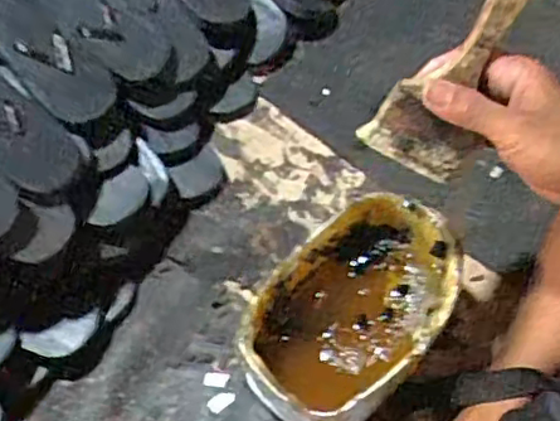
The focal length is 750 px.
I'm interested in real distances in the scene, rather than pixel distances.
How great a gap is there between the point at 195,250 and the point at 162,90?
0.161m

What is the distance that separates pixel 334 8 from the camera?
81.9cm

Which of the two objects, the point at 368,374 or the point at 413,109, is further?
the point at 368,374

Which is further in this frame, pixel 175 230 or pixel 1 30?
pixel 175 230

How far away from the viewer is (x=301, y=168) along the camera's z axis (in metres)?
0.766

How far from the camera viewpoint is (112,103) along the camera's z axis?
2.319 ft

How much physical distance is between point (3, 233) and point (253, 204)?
9.44 inches

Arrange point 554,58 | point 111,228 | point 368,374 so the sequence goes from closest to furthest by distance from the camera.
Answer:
point 368,374 → point 111,228 → point 554,58

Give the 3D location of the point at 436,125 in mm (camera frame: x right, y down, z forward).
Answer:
(104, -56, 497)

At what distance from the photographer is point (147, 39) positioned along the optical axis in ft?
2.436

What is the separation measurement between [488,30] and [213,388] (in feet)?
1.286

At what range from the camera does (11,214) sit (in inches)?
24.22

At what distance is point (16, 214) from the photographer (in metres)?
0.618

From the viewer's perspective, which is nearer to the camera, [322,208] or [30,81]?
[30,81]

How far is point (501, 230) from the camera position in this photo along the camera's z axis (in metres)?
0.690

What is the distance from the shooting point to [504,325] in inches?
26.43

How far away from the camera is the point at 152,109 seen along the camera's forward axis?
74.4 cm

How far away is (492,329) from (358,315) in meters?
0.132

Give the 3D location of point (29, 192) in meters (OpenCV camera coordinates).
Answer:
(-0.203, -0.014, 0.628)

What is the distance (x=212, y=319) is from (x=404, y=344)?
193mm

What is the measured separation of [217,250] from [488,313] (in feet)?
0.870

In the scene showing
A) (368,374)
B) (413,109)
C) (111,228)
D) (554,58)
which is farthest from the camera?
(554,58)

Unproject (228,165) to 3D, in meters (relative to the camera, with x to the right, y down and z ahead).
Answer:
(-0.052, -0.045, 0.780)
